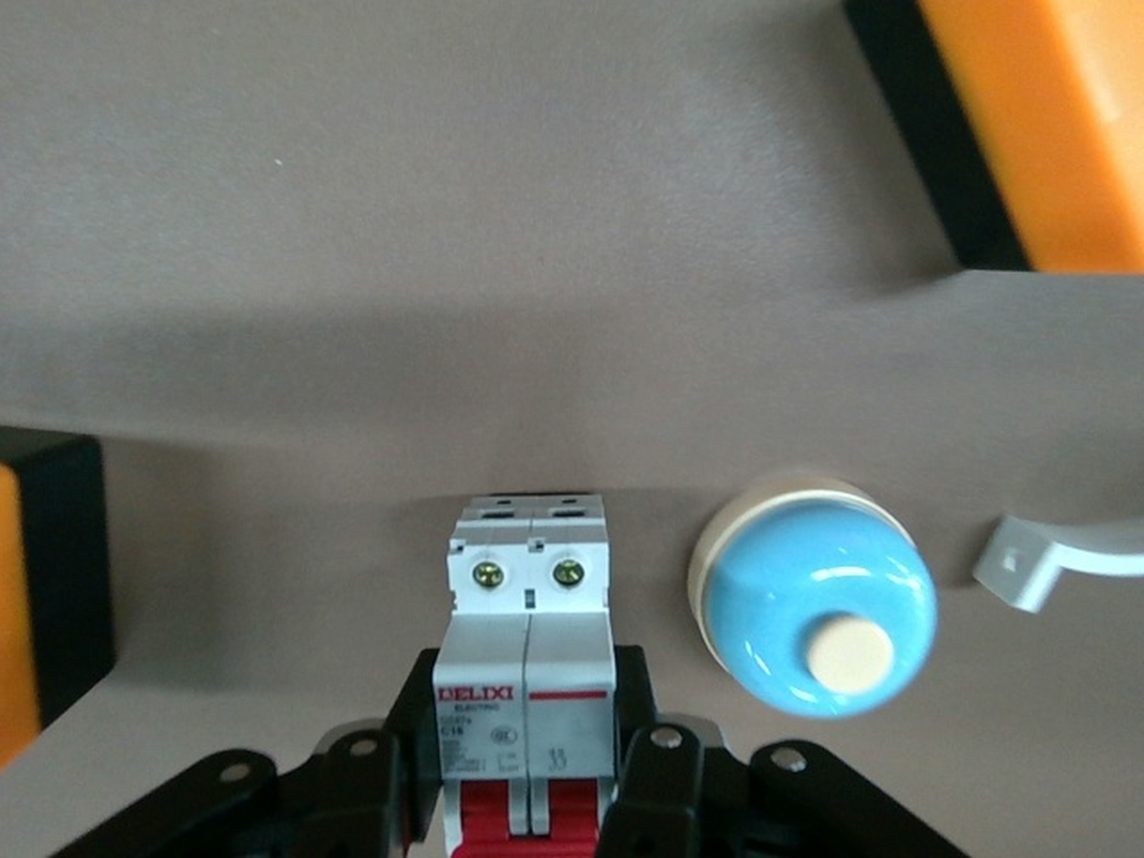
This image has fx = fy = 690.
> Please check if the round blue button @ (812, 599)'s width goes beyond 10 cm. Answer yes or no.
No
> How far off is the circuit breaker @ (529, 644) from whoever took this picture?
14 cm
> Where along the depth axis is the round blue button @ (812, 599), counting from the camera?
17 cm
